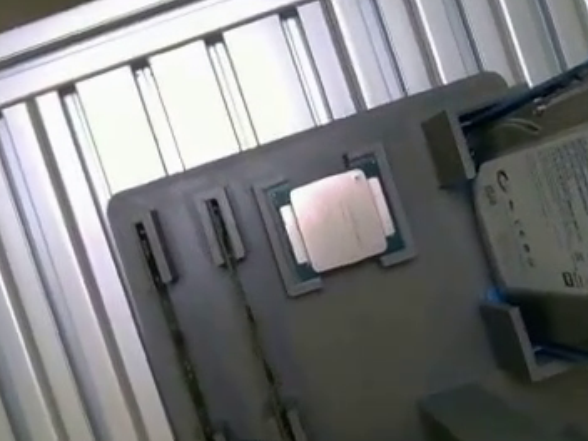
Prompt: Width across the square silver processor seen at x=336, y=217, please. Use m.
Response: About 0.049 m

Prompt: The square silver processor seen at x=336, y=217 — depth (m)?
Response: About 0.312 m

